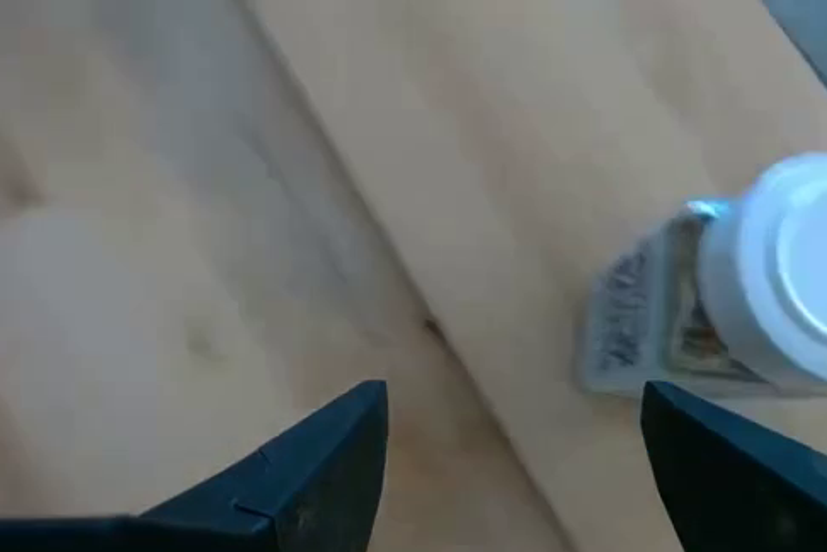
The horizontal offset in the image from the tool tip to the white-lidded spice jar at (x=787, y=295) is 4.6 cm right.
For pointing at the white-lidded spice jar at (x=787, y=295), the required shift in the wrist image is up.
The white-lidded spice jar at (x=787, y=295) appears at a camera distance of 9.6 cm.
